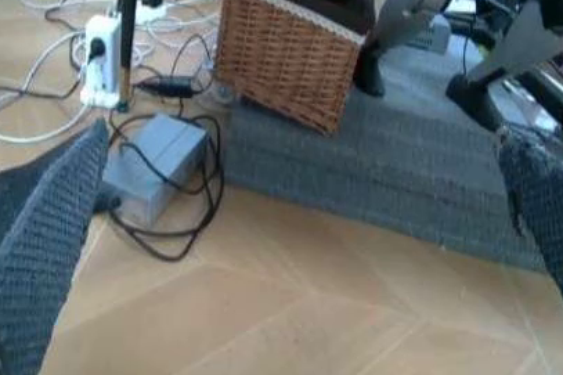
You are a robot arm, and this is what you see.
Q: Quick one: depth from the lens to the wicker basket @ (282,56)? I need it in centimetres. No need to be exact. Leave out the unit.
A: 95
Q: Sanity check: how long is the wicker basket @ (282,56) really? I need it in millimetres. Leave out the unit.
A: 291
